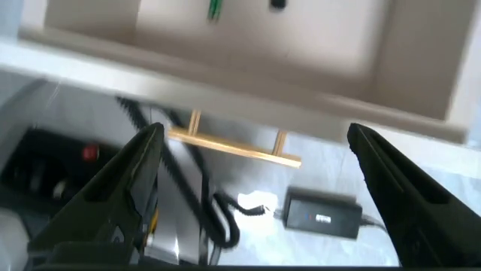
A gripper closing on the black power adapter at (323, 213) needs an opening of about 11.4 centimeters.
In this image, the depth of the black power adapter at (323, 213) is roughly 70.9 centimeters.
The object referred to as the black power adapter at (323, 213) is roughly 22.8 centimeters long.
